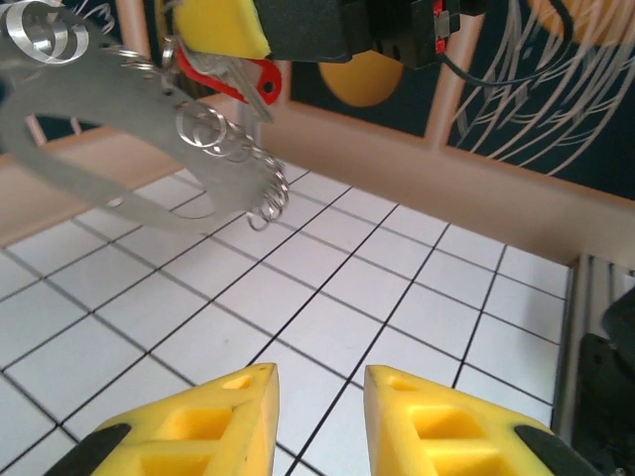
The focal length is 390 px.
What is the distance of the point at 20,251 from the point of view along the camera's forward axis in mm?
545

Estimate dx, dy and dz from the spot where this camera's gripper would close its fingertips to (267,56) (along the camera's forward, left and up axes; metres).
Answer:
(0.061, 0.021, 0.107)

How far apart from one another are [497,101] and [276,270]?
0.453 meters

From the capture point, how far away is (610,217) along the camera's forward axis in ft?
2.052

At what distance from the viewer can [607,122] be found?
22.56 inches

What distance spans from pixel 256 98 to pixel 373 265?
1.444 feet

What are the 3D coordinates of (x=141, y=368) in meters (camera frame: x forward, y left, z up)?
(0.415, 0.186, -0.137)

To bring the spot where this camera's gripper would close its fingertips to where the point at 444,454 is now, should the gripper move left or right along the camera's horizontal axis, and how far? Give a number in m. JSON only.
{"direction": "right", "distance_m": 0.018}

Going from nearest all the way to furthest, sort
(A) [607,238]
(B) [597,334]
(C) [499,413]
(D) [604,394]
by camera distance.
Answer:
(C) [499,413]
(D) [604,394]
(B) [597,334]
(A) [607,238]

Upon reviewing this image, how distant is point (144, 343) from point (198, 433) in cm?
41.3

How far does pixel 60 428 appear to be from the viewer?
35.8cm

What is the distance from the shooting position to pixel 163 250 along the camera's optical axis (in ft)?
1.888

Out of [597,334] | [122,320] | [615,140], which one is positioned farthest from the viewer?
[615,140]

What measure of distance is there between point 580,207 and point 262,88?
25.77 inches

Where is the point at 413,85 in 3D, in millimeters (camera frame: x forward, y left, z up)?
(701, -175, 277)

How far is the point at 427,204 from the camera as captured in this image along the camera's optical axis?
782 mm

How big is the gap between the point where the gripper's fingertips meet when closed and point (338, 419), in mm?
330

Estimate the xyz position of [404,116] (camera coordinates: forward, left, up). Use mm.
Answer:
(735, -167, 232)

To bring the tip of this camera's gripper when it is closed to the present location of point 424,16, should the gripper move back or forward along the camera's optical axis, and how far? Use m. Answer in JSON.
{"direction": "forward", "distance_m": 0.046}

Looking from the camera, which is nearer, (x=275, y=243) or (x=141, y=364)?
(x=141, y=364)

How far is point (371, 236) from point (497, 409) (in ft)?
1.924

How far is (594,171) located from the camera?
60.9cm

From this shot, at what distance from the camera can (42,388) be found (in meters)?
0.387

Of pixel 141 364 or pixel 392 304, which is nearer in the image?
pixel 141 364

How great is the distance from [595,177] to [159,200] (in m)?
0.717

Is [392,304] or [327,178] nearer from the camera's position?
[392,304]

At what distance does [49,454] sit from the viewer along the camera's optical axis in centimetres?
34.0
